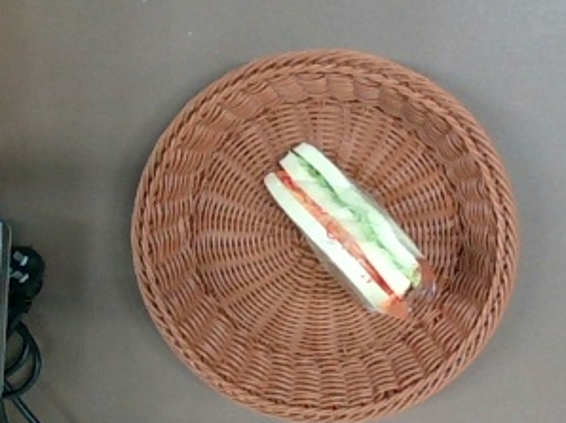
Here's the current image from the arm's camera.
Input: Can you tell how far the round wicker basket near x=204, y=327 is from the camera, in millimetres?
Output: Maybe 608 millimetres.
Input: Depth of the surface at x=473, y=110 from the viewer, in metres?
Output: About 0.582 metres from the camera.
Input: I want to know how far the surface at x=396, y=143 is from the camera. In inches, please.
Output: Around 22.7 inches.
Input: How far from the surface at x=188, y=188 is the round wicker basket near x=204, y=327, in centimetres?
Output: About 11.5 centimetres, straight-line.
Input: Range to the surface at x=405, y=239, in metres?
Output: Somewhere near 0.512 metres.
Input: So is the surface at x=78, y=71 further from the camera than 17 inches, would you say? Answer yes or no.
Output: Yes
